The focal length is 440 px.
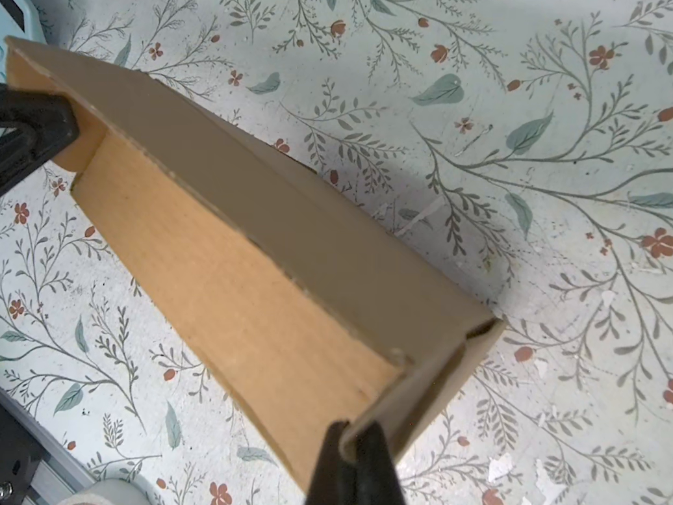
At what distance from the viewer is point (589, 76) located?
9.61 inches

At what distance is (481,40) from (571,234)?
0.418 feet

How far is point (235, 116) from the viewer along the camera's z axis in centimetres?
33.2

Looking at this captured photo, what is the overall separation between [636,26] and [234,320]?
27.1cm

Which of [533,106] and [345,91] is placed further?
[345,91]

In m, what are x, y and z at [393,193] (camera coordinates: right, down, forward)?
(0.038, -0.038, 0.286)

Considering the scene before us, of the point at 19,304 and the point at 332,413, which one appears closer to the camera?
the point at 332,413

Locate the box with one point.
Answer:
(241, 275)

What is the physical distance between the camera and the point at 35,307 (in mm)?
398

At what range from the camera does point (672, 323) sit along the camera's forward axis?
231 millimetres

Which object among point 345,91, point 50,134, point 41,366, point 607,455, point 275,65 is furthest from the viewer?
point 41,366

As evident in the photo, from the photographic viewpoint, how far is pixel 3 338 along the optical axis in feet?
1.342

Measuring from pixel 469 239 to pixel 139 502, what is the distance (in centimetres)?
29.2

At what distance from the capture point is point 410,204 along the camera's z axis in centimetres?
28.2

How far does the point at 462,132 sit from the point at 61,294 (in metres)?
0.348

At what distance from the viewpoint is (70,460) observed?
37.8 cm

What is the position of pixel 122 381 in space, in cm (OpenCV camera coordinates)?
(-16.4, 9.0, 36.2)

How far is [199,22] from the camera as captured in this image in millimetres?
345
